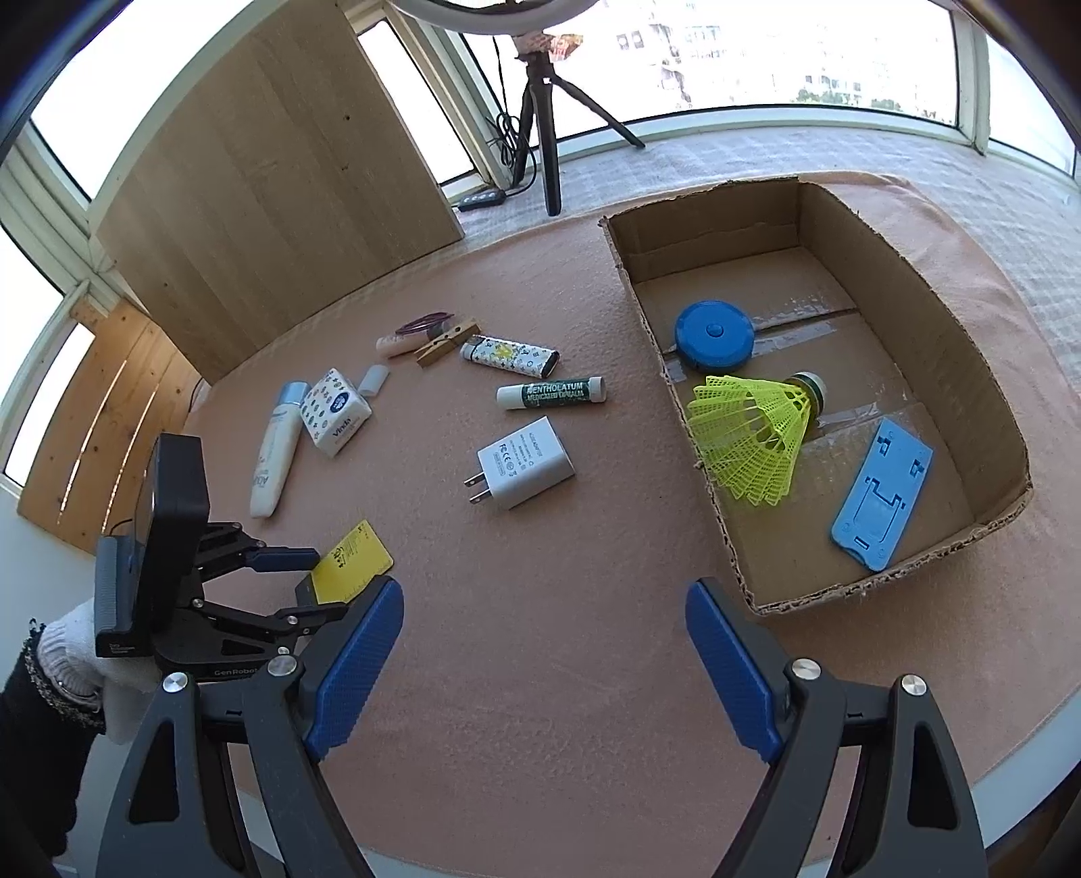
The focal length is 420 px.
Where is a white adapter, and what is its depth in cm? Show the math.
Position in the image: (523, 465)
Opposite edges: (499, 440), (529, 498)
Span in pixels = sqrt((529 - 499)^2 + (498 - 440)^2) = 65 px
True span ≈ 3.8 cm
Depth = focal length * true span / span in pixels = 420 * 3.8 / 65 = 24.6 cm
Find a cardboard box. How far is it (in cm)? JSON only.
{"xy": [831, 300], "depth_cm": 22.1}
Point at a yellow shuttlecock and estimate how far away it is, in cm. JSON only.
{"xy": [744, 440], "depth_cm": 17.9}
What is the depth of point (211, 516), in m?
0.389
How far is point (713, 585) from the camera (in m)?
0.102
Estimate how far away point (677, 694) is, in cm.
16.9
